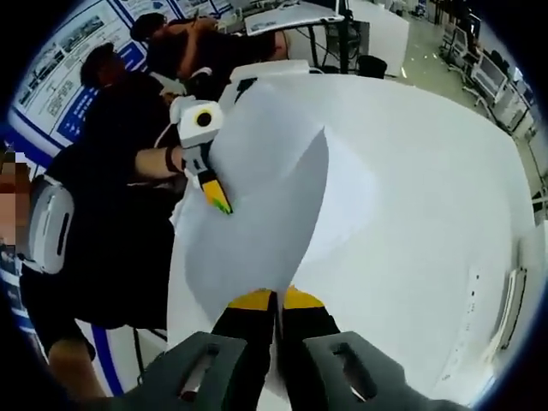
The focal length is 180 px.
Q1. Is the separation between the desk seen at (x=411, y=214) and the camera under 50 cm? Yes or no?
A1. Yes.

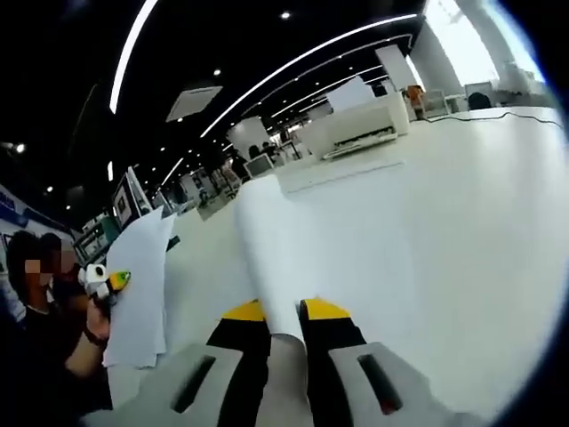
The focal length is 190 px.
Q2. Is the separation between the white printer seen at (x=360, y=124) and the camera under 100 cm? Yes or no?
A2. Yes.

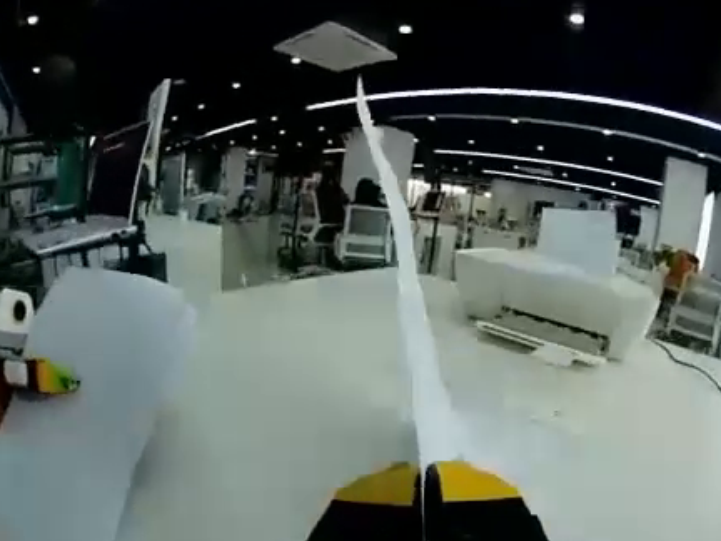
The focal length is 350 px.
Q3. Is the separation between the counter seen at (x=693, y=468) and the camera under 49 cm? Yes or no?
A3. Yes.

